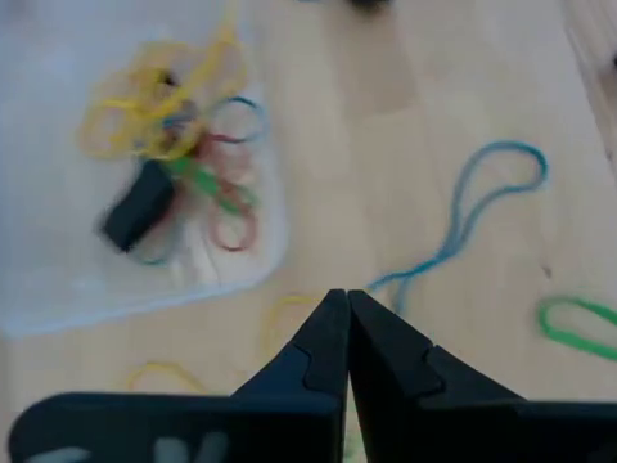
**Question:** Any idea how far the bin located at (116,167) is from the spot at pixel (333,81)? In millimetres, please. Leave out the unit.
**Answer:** 151

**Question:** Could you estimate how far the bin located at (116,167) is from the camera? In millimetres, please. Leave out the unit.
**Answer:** 268

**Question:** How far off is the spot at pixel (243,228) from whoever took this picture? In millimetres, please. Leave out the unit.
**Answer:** 255

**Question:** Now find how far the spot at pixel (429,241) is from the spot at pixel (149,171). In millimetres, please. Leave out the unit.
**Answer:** 168

